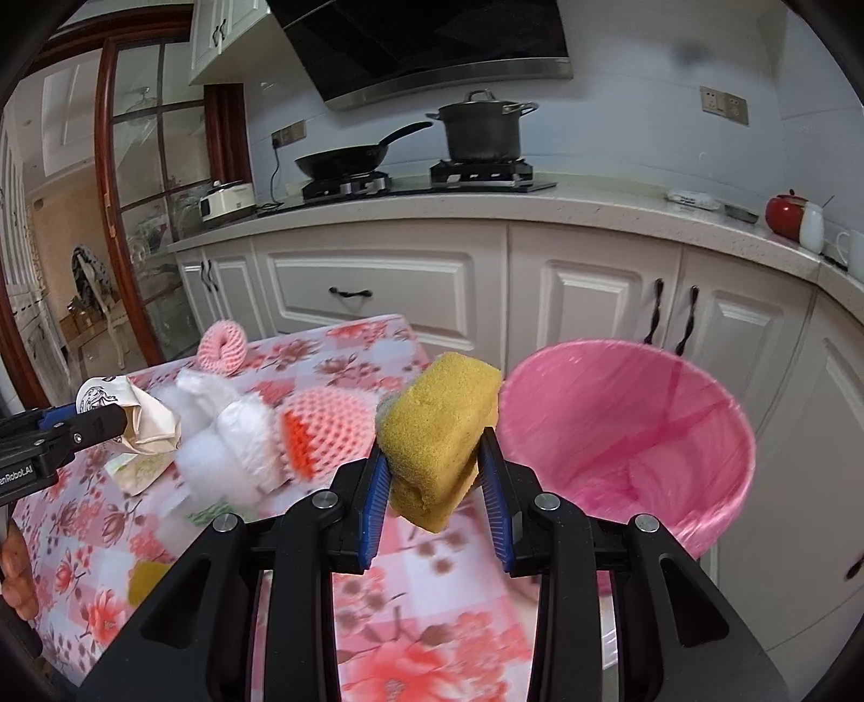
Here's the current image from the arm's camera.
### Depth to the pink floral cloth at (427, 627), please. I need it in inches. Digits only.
6.6

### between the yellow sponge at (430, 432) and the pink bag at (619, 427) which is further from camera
pink bag

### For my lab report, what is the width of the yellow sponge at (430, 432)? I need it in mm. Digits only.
32

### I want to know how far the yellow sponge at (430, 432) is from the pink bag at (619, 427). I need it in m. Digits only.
0.353

